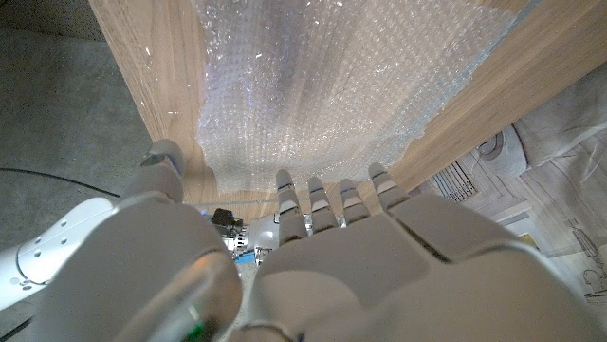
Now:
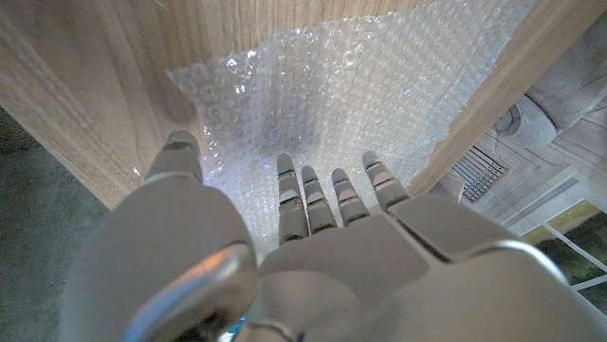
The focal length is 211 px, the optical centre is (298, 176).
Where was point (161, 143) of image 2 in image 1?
[169, 34]
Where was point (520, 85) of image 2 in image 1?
[506, 113]
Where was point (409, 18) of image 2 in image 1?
[382, 0]
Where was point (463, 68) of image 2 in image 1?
[437, 68]
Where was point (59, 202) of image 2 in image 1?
[82, 92]
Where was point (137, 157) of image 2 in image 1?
[151, 38]
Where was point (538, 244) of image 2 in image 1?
hidden
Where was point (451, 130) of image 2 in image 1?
[428, 131]
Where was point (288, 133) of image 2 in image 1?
[271, 67]
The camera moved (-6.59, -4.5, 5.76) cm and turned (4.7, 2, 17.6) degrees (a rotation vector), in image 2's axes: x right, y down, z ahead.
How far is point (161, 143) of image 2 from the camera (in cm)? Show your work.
Match in image 1: (169, 34)
Lens distortion: small, but non-square pixels can throw off triangulation
Estimated depth: about 15.9 cm
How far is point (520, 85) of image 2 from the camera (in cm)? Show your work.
Match in image 1: (506, 113)
Lens distortion: small, but non-square pixels can throw off triangulation
Estimated depth: about 41.3 cm
